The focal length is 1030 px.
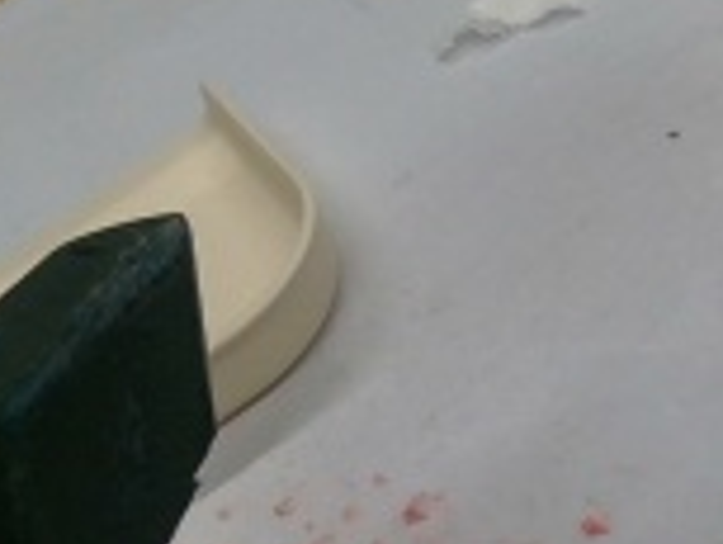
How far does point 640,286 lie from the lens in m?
0.19

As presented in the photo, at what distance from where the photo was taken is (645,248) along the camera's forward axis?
0.645ft

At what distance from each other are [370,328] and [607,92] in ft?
0.27

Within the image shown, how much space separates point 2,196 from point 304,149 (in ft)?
0.31

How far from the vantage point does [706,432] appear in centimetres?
16.2

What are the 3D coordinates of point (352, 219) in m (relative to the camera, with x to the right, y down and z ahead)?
(-0.001, -0.012, 0.237)

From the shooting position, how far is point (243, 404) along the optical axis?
205 millimetres

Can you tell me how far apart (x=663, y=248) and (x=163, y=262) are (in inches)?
4.81

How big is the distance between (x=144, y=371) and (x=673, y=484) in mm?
98

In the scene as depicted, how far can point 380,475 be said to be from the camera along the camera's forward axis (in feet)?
0.60

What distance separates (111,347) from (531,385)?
109 millimetres

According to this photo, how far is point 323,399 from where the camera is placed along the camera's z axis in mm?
201

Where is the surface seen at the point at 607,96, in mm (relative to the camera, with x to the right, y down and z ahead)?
(57, -40, 235)

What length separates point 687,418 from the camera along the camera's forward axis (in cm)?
16.6

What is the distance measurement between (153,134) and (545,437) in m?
0.17

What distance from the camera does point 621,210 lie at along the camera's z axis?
0.21 meters

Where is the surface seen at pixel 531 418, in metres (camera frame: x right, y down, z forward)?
(0.031, 0.026, 0.179)

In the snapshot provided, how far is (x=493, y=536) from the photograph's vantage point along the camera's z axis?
0.16m
